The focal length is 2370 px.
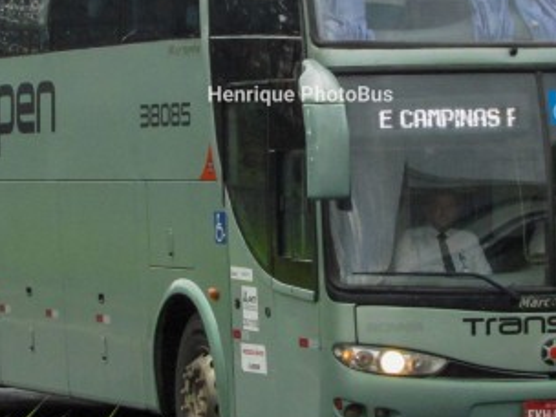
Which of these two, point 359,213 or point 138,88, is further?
point 138,88

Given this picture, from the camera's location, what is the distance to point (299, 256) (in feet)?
41.3

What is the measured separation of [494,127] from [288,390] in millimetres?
1805

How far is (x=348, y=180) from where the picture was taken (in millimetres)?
11610

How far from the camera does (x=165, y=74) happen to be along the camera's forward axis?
1417cm

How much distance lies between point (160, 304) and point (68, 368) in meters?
1.78

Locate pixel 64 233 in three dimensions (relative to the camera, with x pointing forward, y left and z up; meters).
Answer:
(15.88, 1.43, -0.17)

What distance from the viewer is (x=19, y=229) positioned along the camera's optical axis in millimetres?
16632

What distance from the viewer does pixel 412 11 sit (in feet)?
40.8

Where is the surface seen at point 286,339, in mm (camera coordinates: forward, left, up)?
(12726, -44, -700)

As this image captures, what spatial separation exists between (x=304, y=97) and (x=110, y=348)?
387 cm

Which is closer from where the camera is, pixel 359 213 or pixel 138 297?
pixel 359 213

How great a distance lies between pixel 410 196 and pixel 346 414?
1162mm

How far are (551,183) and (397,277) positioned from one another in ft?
3.07

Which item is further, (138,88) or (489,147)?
(138,88)

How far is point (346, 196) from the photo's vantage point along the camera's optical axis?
11612 millimetres

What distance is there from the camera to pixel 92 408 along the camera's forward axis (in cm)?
1952

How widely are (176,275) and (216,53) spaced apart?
59.4 inches

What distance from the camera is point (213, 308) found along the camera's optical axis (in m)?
13.7

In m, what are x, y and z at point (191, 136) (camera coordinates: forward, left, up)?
(13.91, 0.51, 0.42)

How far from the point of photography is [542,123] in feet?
40.4
